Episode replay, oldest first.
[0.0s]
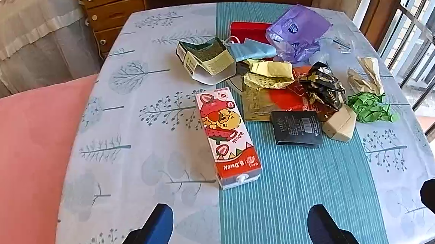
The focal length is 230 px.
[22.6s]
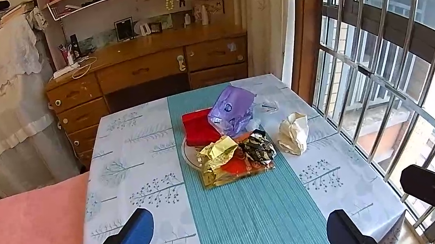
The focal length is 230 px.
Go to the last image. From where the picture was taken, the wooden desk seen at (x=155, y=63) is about 44.4 inches away.
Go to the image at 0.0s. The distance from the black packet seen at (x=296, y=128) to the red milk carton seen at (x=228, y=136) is 4.1 inches.
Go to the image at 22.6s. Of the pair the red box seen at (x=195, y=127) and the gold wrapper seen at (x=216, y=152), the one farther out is the red box.
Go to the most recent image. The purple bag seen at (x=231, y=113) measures 4.3 inches across.
